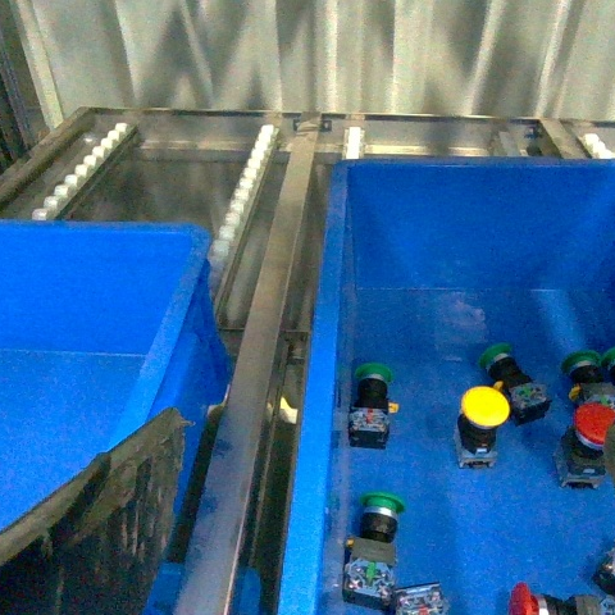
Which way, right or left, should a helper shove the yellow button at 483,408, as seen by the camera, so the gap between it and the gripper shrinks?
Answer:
Left.
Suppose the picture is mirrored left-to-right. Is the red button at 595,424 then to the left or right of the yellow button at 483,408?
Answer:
Left.
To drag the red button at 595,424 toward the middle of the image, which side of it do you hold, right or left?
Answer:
Left.
